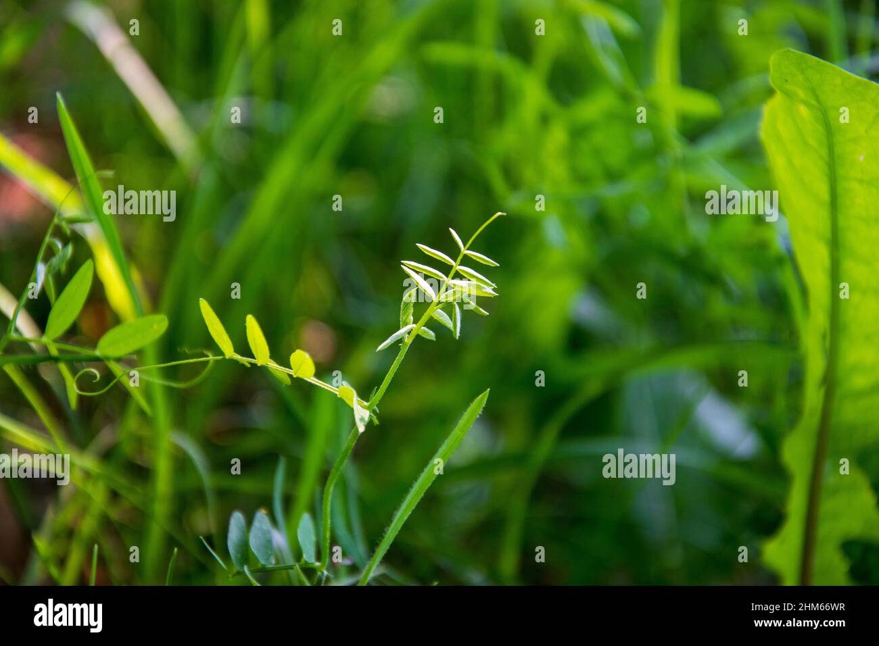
Question: How wide is the long blade of grass at pixel (96, 197) from the gripper's point of view?
Answer: About 0.4 cm.

Question: Tell me the width of the vetch plant at pixel (358, 405) in the real world.
Answer: About 5.8 cm.

Question: gripper aperture needed for the small oval leaf at pixel (69, 301)?
Answer: About 0.5 cm.

Question: Estimate the actual length of the small oval leaf at pixel (69, 301).
Answer: About 1.8 cm.

Question: How far does the camera sit from the vetch plant at pixel (358, 405)?
Answer: About 21.0 cm.

